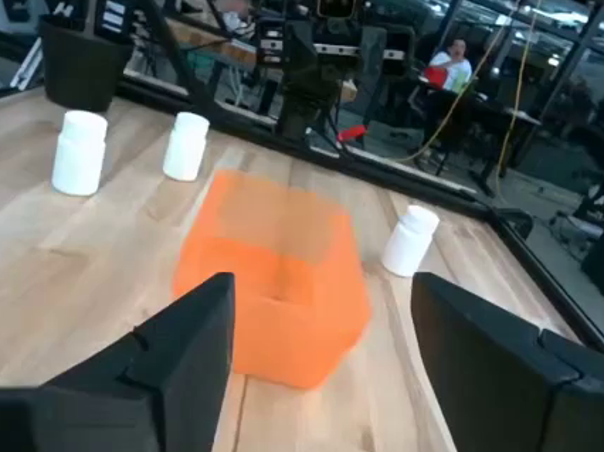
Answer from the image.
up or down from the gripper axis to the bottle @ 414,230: down
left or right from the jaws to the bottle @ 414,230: right
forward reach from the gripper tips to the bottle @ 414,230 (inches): 13.7
